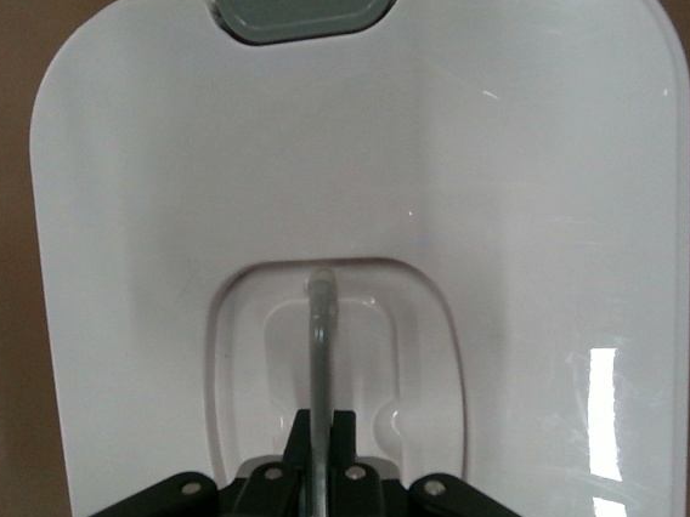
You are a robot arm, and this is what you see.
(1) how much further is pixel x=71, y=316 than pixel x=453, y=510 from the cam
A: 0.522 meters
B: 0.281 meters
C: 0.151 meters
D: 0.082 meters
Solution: D
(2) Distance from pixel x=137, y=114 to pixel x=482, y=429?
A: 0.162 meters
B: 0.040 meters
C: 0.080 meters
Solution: A
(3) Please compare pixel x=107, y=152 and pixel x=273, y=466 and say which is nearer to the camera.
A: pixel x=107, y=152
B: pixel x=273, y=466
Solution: B
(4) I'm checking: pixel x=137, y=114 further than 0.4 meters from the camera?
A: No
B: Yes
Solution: A
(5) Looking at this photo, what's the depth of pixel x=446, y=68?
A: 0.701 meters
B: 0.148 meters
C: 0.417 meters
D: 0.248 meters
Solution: B
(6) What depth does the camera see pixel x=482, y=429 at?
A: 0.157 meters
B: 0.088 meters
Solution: A
